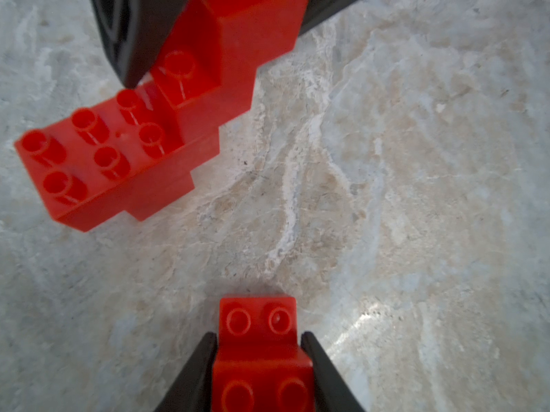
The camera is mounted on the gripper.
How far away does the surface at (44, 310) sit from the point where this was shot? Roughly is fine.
Looks like 4 inches.
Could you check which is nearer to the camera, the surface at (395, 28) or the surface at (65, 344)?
The surface at (65, 344), I think.
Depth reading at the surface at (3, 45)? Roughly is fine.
It's roughly 5 inches from the lens.
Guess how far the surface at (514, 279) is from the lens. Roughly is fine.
Close to 5 inches.
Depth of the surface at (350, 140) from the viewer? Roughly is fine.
6 inches.
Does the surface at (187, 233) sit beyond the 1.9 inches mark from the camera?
Yes
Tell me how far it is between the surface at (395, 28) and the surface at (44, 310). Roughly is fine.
Estimated: 10 inches.
